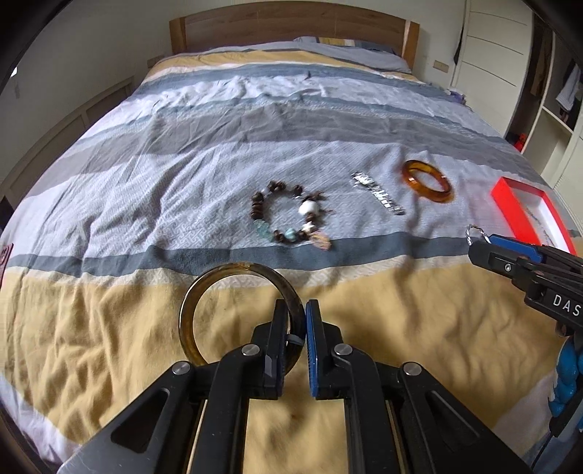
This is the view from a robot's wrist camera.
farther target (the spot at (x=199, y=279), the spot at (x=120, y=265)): The spot at (x=120, y=265)
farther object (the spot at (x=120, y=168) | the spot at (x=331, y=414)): The spot at (x=120, y=168)
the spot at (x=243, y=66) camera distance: 796 millimeters
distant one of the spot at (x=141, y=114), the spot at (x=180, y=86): The spot at (x=180, y=86)
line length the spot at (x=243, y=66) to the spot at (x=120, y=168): 920 millimeters
